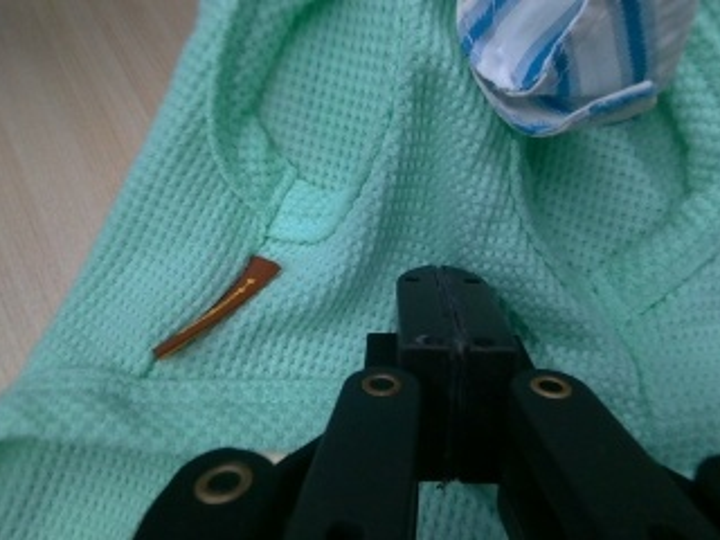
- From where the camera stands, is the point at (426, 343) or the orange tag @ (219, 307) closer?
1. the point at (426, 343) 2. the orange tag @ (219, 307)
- 1.
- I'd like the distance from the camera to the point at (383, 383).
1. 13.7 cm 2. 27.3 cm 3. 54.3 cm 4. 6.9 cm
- 4.
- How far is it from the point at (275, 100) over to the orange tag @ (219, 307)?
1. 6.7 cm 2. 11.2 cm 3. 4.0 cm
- 1.
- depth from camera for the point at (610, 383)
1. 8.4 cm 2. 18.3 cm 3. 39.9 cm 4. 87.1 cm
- 1.
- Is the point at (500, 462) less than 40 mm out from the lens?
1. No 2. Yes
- 1.
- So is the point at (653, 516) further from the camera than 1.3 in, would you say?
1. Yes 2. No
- 1.
